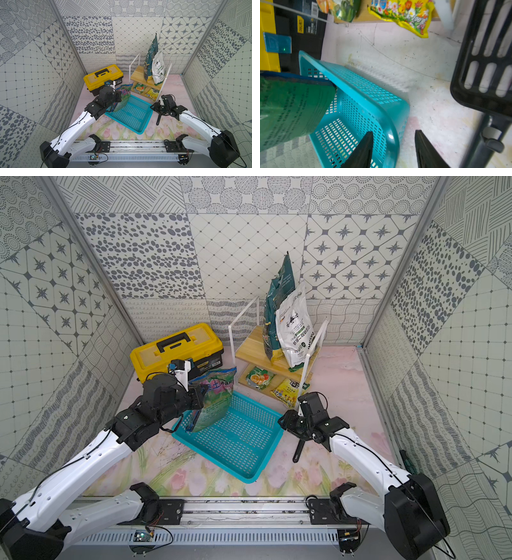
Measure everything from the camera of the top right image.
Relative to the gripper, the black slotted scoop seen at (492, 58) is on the right.
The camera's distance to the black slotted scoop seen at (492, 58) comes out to 11.0 centimetres.
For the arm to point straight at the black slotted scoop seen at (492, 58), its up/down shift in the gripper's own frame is 6.2 centimetres up.
